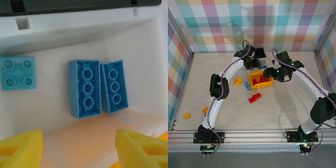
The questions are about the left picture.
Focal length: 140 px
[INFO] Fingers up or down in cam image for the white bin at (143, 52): up
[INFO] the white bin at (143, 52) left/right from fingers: 2.7 in right
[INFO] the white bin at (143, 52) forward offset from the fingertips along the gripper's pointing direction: 3.0 in
